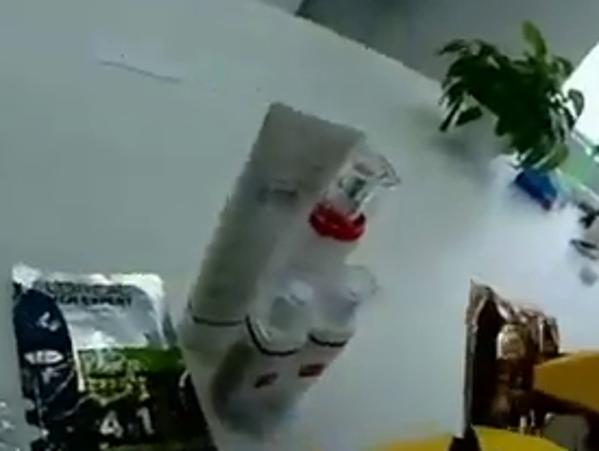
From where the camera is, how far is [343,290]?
25.2 cm

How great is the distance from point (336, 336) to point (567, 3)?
2.762 metres

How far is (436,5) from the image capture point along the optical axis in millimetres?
2814

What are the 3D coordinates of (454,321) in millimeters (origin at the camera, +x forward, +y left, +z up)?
(497, -173, -111)

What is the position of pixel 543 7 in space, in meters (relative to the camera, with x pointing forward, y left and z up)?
(2.257, -1.376, 1.338)

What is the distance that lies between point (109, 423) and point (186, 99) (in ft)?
1.399

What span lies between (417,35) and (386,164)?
302.4 centimetres

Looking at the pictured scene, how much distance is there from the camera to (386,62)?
1421 mm

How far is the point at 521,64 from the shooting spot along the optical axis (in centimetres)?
93.4

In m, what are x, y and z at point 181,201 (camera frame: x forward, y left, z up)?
(0.427, 0.113, 0.022)

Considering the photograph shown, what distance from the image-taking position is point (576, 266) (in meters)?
0.889

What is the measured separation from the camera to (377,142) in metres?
0.803

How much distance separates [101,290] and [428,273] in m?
0.390

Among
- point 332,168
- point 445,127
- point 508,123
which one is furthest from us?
point 445,127

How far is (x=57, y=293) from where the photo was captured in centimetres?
28.2

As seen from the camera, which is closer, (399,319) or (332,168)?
(332,168)

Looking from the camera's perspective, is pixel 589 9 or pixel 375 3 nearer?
pixel 589 9

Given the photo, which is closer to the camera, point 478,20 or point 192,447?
point 192,447

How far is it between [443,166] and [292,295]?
761 millimetres

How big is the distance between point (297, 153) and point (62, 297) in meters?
0.190

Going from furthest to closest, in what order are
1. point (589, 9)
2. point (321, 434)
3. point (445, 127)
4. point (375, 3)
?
point (375, 3) > point (589, 9) > point (445, 127) > point (321, 434)

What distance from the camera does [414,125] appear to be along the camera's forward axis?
101.6 centimetres

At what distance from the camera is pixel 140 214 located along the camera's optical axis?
0.386m
